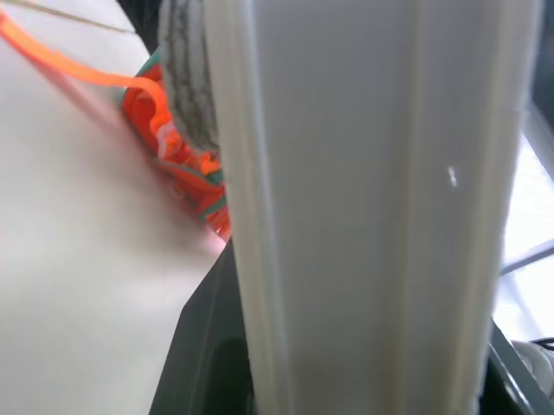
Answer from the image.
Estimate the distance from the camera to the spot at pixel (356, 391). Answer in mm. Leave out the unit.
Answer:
59
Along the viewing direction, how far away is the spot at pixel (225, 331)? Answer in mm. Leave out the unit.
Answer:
60
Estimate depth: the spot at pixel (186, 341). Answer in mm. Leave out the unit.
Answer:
58
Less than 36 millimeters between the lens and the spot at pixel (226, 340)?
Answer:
No.
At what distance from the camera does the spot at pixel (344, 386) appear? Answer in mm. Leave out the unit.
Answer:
59
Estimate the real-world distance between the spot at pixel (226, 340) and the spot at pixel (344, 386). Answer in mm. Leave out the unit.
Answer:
22
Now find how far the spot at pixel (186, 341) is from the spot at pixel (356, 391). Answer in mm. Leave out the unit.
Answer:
31
